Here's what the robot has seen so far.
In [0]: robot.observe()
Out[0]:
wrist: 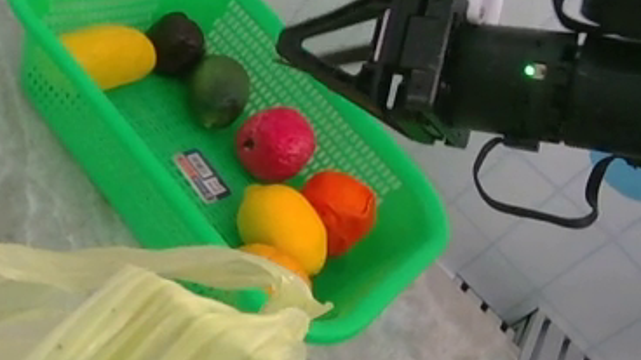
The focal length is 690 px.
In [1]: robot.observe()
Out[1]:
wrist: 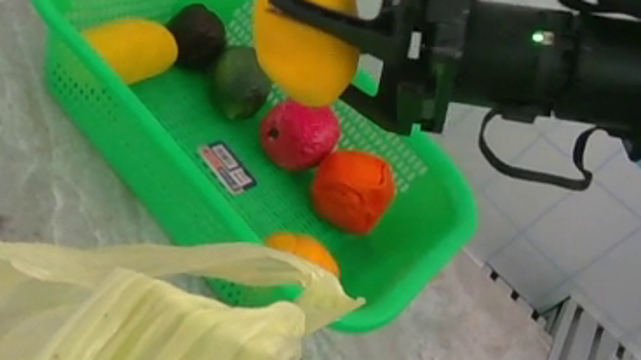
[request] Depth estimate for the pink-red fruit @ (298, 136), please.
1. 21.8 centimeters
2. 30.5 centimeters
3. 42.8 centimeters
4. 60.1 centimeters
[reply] 4
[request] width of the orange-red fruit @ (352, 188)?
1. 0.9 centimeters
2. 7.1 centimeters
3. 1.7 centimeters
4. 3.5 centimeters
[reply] 2
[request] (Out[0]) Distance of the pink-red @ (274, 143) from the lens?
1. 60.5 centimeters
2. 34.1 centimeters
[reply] 1
